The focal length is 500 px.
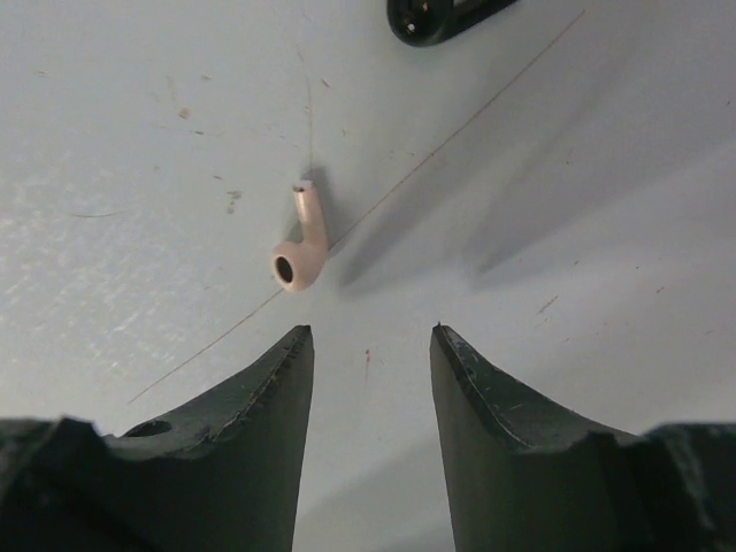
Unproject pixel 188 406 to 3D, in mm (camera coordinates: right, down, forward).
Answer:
(-32, 23, 87)

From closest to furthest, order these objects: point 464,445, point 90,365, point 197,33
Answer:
point 464,445, point 197,33, point 90,365

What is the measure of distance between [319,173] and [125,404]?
116 millimetres

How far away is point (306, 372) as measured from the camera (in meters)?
0.129

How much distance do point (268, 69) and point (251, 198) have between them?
0.035 meters

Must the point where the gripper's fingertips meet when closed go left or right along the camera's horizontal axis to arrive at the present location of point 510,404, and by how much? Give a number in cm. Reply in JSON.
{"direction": "right", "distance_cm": 2.3}

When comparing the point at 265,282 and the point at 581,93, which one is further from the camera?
the point at 265,282

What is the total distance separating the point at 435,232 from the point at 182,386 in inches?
4.19

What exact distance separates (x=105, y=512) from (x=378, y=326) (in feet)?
0.424

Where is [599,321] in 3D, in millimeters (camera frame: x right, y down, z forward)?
(80, 16, 170)

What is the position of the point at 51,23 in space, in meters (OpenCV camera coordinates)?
(-0.074, -0.059, 0.115)

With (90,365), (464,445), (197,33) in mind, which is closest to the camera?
(464,445)

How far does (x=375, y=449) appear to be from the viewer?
0.662 feet

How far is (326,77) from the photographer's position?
0.124 m

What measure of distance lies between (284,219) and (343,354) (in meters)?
0.055

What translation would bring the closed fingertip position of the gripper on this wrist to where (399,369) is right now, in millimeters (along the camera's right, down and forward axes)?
(10, 16, 29)

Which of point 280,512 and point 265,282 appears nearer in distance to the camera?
point 280,512

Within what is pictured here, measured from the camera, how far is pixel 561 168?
139 millimetres

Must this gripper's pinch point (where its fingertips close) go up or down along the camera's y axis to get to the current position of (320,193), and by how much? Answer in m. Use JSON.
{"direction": "up", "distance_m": 0.041}

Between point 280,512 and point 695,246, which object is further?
point 695,246

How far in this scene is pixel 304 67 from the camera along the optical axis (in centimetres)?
12.2

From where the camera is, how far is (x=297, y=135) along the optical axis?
131 millimetres

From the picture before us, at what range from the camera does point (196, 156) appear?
5.26 inches

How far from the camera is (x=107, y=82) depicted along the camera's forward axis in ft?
0.402

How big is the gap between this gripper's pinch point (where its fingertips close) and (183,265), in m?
0.061

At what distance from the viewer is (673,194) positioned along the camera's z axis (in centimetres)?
14.5

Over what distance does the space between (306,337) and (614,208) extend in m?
0.098
